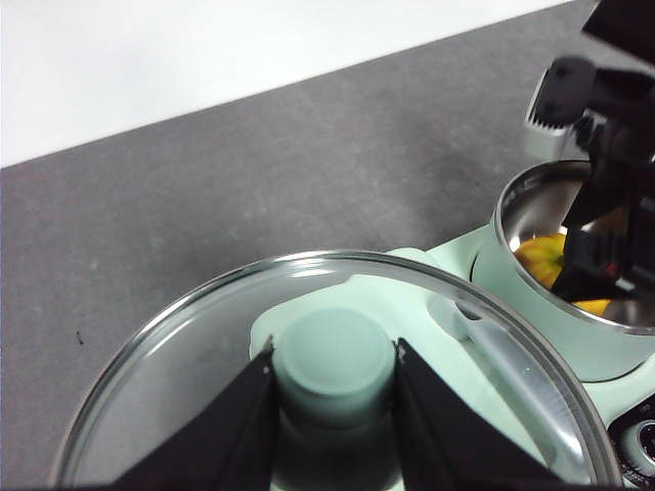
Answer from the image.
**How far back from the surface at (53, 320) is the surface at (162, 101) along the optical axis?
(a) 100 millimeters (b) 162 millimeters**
b

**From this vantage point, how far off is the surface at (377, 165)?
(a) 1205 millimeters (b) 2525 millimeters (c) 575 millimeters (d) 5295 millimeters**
c

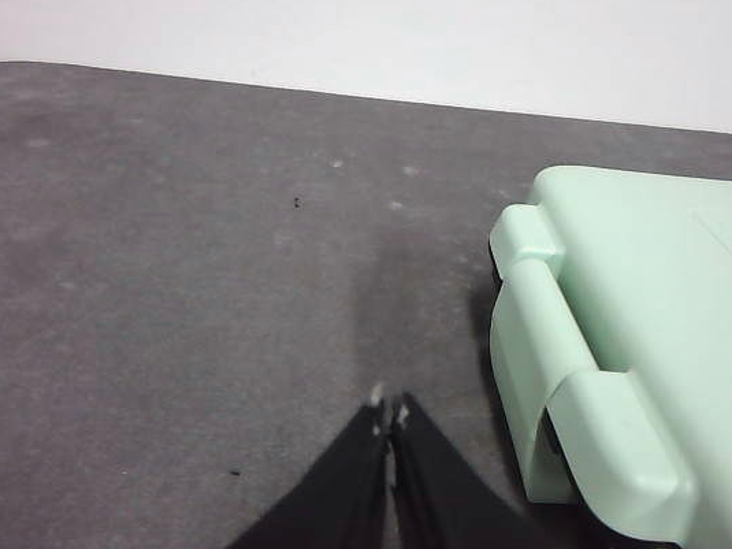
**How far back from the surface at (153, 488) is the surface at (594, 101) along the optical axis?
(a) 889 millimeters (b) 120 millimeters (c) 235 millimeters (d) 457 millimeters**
d

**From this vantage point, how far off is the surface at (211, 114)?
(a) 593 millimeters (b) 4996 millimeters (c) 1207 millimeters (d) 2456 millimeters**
a

